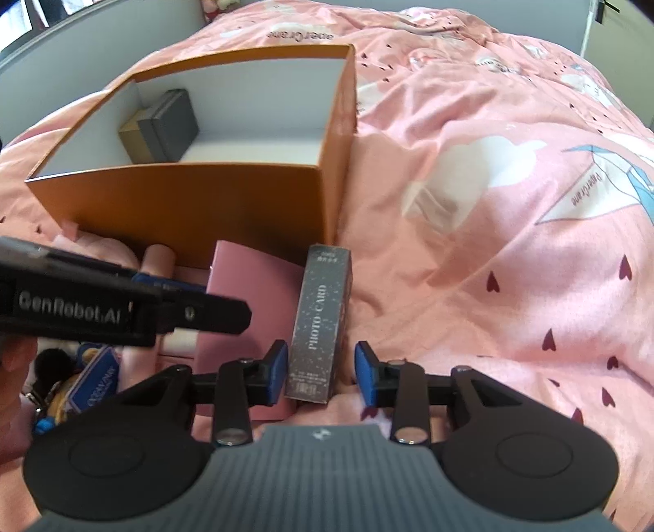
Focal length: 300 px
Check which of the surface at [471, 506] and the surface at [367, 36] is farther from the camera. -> surface at [367, 36]
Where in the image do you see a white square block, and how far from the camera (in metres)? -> Can't see any white square block.
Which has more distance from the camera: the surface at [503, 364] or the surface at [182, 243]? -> surface at [182, 243]
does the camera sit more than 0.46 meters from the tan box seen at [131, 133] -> No.
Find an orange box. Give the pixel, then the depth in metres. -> [176, 197], 0.174 meters
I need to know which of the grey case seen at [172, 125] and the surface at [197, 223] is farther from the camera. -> grey case seen at [172, 125]
